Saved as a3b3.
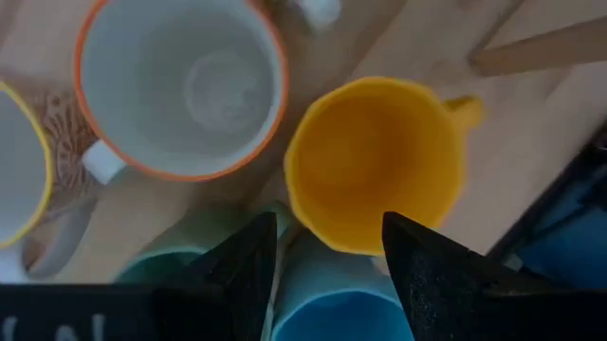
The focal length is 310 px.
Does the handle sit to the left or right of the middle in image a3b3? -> left
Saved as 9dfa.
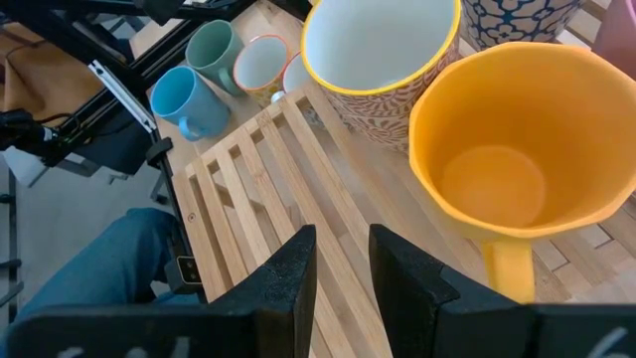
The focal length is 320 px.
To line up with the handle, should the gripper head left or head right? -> right
